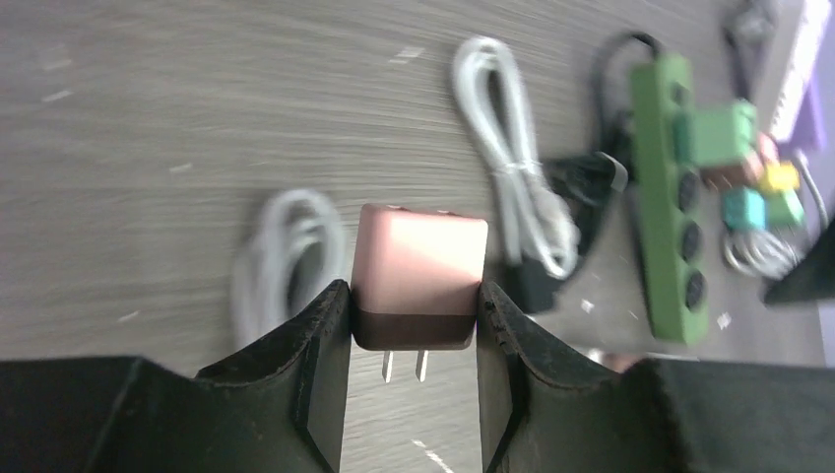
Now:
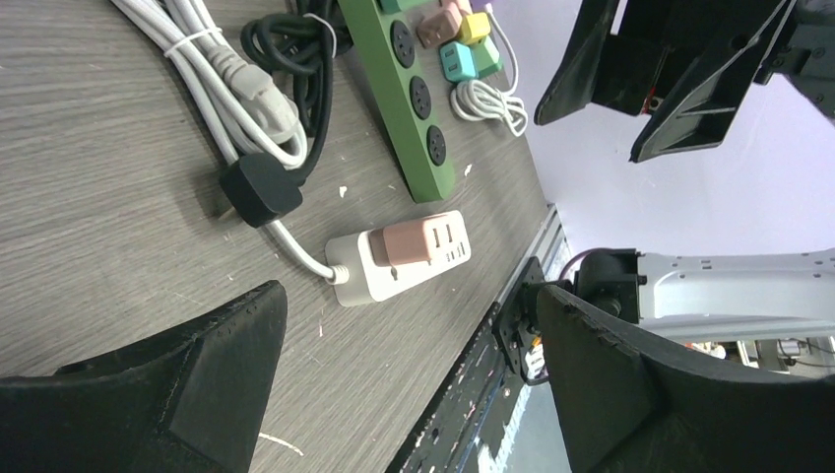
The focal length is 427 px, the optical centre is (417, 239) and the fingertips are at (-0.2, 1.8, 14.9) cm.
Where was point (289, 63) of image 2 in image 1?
[579, 195]
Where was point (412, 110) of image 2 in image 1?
[677, 253]
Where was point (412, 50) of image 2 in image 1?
[695, 197]
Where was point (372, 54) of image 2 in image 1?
[653, 197]
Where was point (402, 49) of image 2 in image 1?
[685, 197]
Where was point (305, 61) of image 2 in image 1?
[593, 194]
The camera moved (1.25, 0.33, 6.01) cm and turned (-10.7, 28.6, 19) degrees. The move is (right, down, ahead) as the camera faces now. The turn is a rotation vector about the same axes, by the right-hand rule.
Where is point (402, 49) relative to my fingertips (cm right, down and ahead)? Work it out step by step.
Same point in image 1: (685, 197)
Lens distortion: small
Corrected for the turn = (685, 197) rotated by (10.7, -28.6, -19) degrees = (415, 82)
Disparity in y = 82 − 49 = 33 px
Pixels from centre = 82 − 239 = -157 px
Depth = (focal length × move down − pixels from centre × move ahead) ÷ disparity = (427 × 0.33 − (-157) × 6.01) ÷ 33 = (140.91 − (-943.57)) ÷ 33 = 1084.48 ÷ 33 = 32.9 cm
Right of the camera = (x − centre x) × depth ÷ focal length = (402 − 417) × 32.9 ÷ 427 = -1.2 cm
Down from the camera = (y − centre y) × depth ÷ focal length = (49 − 239) × 32.9 ÷ 427 = -14.6 cm
From the fingertips = (right, down, depth) − fingertips = (-1.2, -14.6, 32.9) − (-0.2, 1.8, 14.9) = (-1.0, -16.4, 18.0) cm
Would closing now pinch that exact spot? no
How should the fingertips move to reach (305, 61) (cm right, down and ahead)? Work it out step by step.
Same point in image 1: (593, 194)
Lens distortion: small
Corrected for the turn = (593, 194) rotated by (10.7, -28.6, -19) degrees = (340, 96)
Disparity in x = 340 − 305 = 35 px
Pixels from centre = 340 − 417 = -77 px
Depth = (focal length × move right − pixels from centre × move ahead) ÷ disparity = (427 × 1.25 − (-77) × 6.01) ÷ 35 = (533.75 − (-462.77)) ÷ 35 = 996.52 ÷ 35 = 28.5 cm
Right of the camera = (x − centre x) × depth ÷ focal length = (305 − 417) × 28.5 ÷ 427 = -7.5 cm
Down from the camera = (y − centre y) × depth ÷ focal length = (61 − 239) × 28.5 ÷ 427 = -11.9 cm
From the fingertips = (right, down, depth) − fingertips = (-7.5, -11.9, 28.5) − (-0.2, 1.8, 14.9) = (-7.3, -13.7, 13.6) cm
Would closing now pinch that exact spot? no
